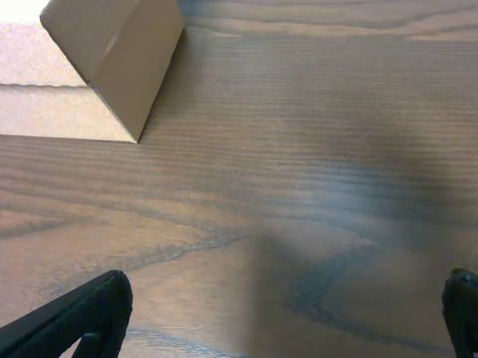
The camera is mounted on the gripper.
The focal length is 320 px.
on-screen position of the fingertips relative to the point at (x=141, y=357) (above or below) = Above.
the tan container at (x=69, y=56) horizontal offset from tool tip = Left: 4.3 inches.
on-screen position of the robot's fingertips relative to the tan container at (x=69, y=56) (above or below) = Below.
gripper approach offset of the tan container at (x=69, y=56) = 4.0 inches.
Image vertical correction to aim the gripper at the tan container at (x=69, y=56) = Up.
